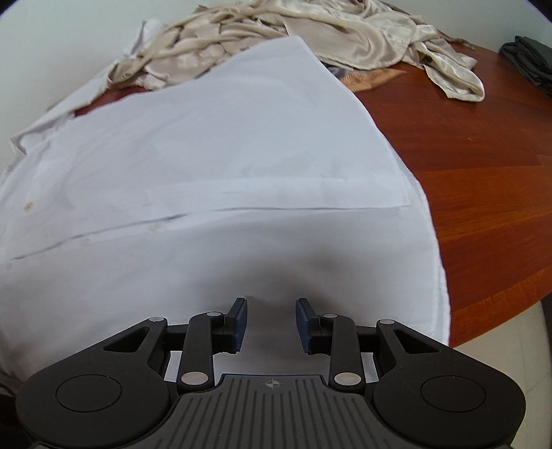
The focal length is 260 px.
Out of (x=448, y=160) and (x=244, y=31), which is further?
(x=244, y=31)

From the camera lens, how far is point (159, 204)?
229mm

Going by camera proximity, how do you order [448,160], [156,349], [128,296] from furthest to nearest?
[448,160] > [128,296] > [156,349]

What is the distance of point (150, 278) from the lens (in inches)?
7.23

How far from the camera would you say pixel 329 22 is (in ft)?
1.093

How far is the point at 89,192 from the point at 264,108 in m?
0.237

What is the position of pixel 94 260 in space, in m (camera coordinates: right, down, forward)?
(-0.171, 0.031, 0.200)

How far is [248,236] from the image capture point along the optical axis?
19.3 cm

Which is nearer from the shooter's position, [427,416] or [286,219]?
[427,416]

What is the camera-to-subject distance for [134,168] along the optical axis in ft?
0.872

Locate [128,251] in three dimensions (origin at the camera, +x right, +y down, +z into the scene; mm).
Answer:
(-127, 22, 197)

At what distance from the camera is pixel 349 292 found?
0.171 m

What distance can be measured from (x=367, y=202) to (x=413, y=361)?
16.2cm

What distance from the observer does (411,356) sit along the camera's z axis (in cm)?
6.1

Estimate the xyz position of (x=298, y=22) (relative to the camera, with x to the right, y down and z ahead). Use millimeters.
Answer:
(38, -340, 336)

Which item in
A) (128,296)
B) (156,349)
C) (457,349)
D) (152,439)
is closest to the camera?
(152,439)

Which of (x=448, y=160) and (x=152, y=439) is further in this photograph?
(x=448, y=160)

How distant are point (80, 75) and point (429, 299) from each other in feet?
2.813

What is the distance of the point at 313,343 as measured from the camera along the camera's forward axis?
8.8 centimetres

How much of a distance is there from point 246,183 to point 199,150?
0.079 metres

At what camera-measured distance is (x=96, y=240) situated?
218mm

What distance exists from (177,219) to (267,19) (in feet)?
1.267

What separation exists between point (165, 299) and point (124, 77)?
464 millimetres
